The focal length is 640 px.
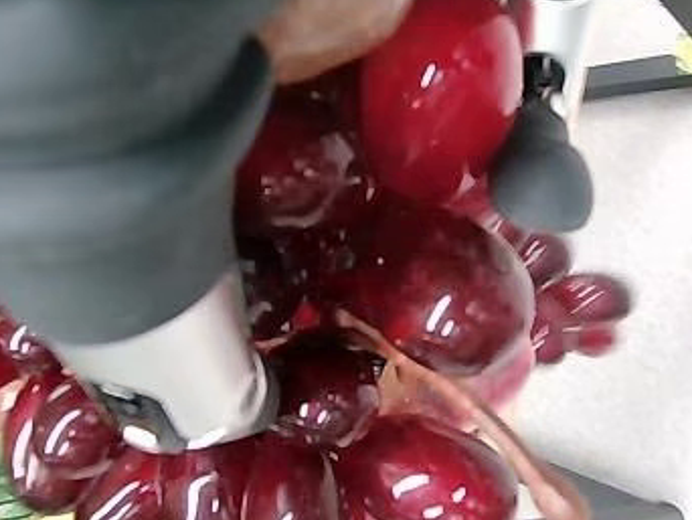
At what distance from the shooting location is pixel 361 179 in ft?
0.340

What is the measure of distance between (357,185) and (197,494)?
0.187ft

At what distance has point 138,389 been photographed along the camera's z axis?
0.231 ft

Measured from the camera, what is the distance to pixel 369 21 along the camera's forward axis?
0.078 metres

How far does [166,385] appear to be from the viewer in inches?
2.77

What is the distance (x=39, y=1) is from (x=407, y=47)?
0.209 feet

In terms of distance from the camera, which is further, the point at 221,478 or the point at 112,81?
the point at 221,478

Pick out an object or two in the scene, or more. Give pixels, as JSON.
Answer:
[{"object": "berries", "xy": [373, 318]}]

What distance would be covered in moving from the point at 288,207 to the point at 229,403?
0.104 feet

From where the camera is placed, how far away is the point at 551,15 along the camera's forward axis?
0.120 metres

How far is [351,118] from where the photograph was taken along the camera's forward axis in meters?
0.101

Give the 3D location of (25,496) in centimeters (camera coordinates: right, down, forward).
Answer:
(-5.9, 4.3, 11.4)

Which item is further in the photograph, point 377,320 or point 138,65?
point 377,320

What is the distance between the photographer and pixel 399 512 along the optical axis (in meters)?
0.106

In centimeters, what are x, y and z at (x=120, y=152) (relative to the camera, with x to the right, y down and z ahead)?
(-1.7, -0.8, 4.9)

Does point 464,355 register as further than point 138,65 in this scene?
Yes

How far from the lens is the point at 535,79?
127 millimetres

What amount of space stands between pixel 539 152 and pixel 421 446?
5.2 cm
